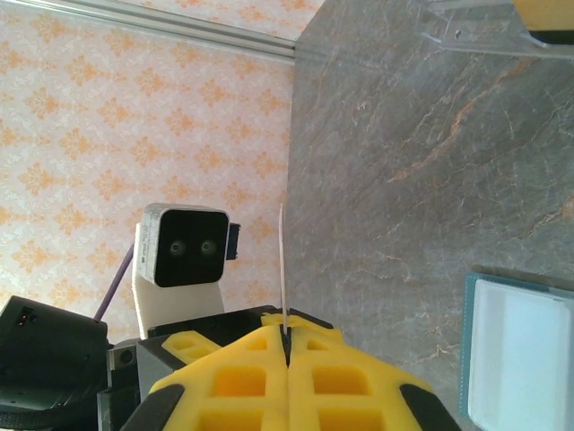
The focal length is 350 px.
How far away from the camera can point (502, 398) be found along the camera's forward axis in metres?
0.217

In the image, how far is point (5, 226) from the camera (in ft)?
2.066

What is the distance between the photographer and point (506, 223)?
0.766ft

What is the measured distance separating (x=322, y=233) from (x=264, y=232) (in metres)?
0.260

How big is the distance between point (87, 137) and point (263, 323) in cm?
65.0

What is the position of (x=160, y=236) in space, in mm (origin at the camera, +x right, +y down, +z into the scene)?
(-66, 12, 177)

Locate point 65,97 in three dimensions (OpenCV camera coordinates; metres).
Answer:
(-0.428, -0.218, 0.659)

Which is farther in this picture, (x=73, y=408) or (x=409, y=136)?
(x=409, y=136)

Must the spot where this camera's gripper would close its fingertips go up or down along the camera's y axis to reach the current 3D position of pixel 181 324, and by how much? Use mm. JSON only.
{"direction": "down", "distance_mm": 22}

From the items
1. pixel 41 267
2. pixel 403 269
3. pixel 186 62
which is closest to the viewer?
pixel 403 269

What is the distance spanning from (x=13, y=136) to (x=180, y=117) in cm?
29.8

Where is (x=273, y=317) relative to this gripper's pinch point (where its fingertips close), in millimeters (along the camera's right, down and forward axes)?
(-10, 20, 91)

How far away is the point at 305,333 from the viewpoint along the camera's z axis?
0.085 metres

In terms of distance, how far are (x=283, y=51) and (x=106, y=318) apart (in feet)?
2.155

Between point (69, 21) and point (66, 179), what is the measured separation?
0.985 ft

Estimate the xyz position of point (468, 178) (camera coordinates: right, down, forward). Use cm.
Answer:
(13.6, -2.6, 26.7)

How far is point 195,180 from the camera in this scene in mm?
726

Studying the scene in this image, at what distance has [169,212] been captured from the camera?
179 millimetres

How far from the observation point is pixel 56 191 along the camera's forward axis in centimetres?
65.4

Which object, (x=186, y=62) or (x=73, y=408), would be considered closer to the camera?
(x=73, y=408)

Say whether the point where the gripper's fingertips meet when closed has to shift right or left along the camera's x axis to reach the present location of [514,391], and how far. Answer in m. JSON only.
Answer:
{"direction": "right", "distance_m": 0.135}

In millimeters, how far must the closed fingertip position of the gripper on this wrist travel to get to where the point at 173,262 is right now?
108

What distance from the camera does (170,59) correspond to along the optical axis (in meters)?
0.712

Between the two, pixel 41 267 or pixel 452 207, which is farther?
pixel 41 267

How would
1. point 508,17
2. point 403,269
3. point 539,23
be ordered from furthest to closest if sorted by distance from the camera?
point 403,269, point 508,17, point 539,23

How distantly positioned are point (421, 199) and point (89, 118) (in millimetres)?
640

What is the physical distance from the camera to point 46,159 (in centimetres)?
65.0
